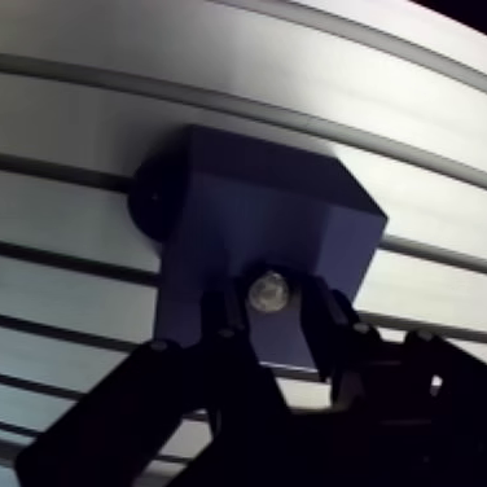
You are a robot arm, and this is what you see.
[INFO] spatial distance the dark blue block seen at (277, 210) to the small shiny bolt seen at (268, 292): 3 cm.
[INFO] the small shiny bolt seen at (268, 292) z distance from camera: 18 cm.
[INFO] the dark blue block depth (from camera): 17 cm.
